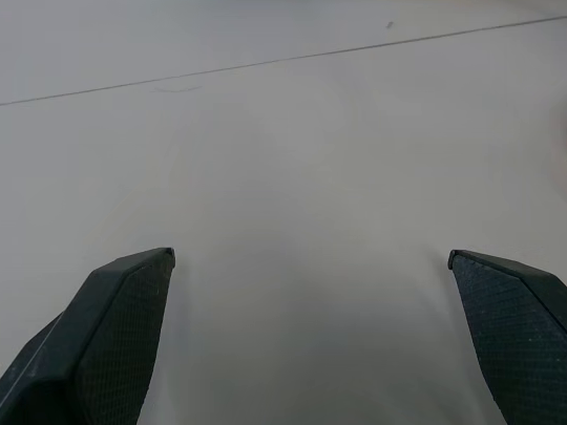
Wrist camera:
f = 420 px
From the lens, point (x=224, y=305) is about 10.9 cm away.
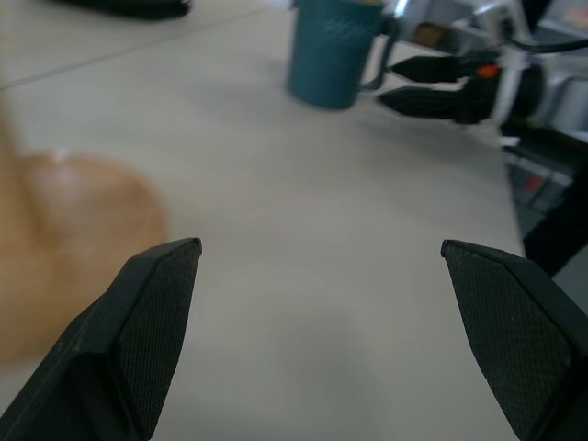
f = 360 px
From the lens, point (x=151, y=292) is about 6.9 cm away.
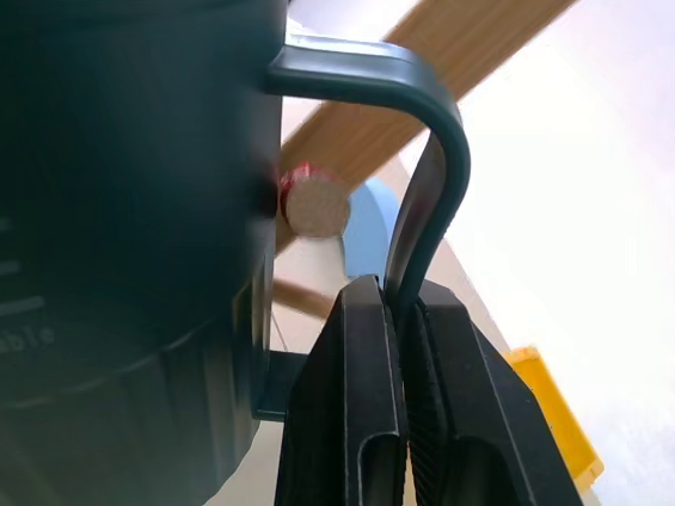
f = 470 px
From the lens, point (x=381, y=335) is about 7.1 cm away.
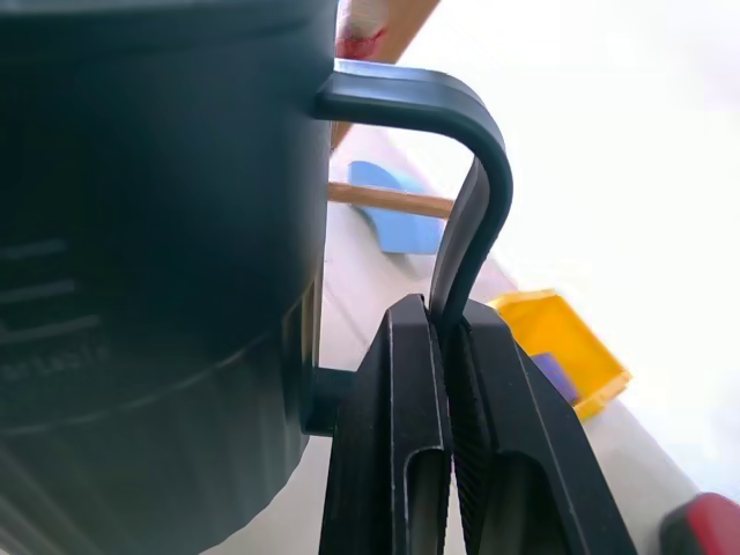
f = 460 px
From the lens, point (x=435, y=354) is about 7.1 cm away.
